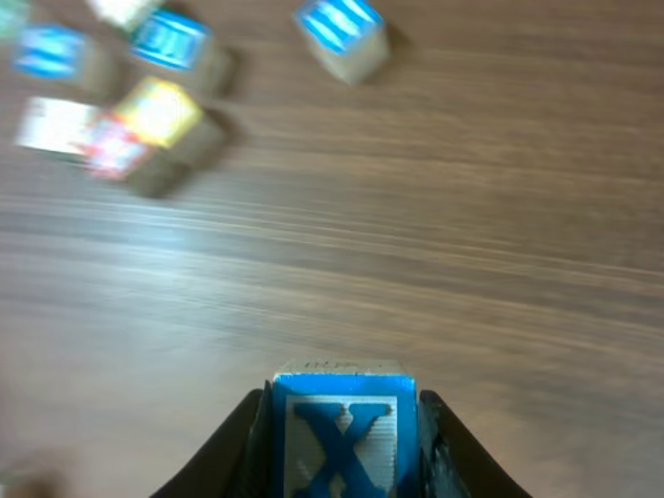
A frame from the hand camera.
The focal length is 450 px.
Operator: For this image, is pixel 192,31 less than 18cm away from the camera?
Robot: No.
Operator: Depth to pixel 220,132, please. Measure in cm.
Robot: 26.9cm from the camera.
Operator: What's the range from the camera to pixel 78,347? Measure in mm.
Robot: About 265mm.
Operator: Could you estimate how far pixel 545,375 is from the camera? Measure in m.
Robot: 0.206m from the camera.
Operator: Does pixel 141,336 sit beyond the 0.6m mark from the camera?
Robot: No.
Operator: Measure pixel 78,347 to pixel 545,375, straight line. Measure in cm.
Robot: The distance is about 25.5cm.
